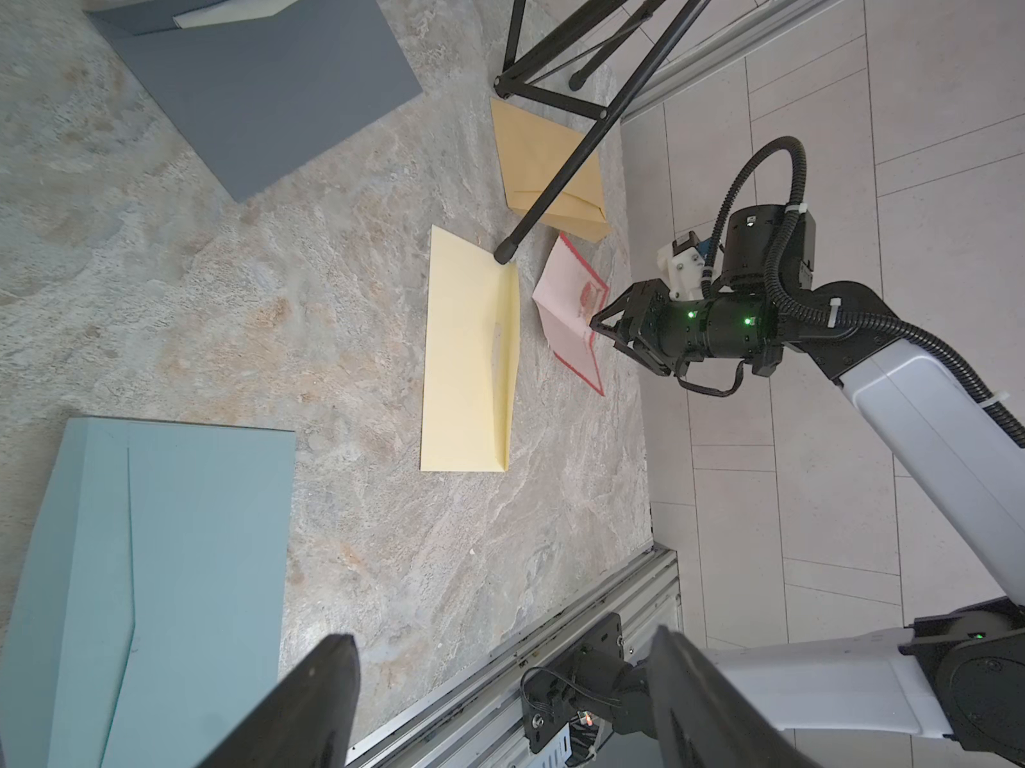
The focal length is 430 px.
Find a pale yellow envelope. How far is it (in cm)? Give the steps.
Location: (475, 286)
Endpoints: (465, 470), (477, 247)
Size in the image = sqrt((477 - 465)^2 + (470 - 247)^2) = 223 px
Real size: about 21.6 cm
Distance = focal length * real size / size in the image = 430 * 21.6 / 223 = 41.7 cm
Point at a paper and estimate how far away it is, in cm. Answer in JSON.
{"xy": [573, 292], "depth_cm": 56.8}
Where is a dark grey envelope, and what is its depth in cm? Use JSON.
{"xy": [274, 86], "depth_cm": 31.0}
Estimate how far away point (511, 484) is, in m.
0.47
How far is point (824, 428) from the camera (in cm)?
59.7
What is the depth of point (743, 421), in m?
0.67
